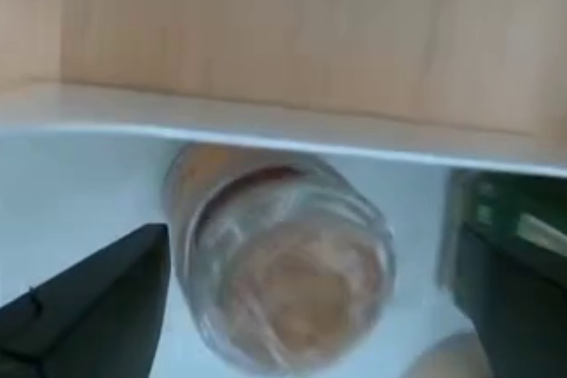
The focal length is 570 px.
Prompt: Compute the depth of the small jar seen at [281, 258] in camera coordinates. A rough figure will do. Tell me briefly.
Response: Roughly 10 cm from the viewpoint.

